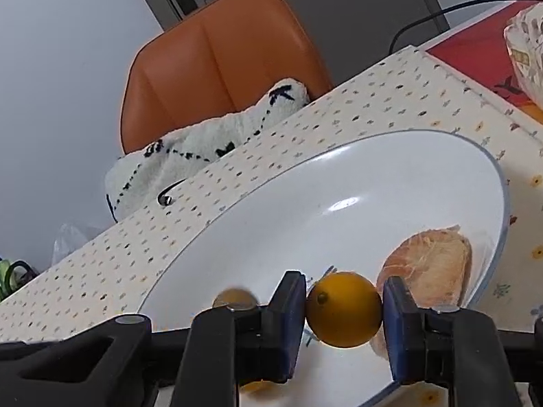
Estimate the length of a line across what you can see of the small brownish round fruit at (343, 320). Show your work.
True size ~ 2.0 cm
Endpoints: (343, 272), (343, 347)
Size in pixels = 347 - 272 = 75 px
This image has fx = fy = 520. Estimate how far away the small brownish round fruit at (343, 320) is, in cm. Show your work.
Depth = focal length * true size / size in pixels = 520 * 2.0 / 75 = 13.9 cm
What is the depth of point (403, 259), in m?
0.218
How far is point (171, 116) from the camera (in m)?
1.015
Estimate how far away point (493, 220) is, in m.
0.200
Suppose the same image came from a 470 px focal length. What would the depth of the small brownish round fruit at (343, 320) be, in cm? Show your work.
Depth = focal length * true size / size in pixels = 470 * 2.0 / 75 = 12.5 cm
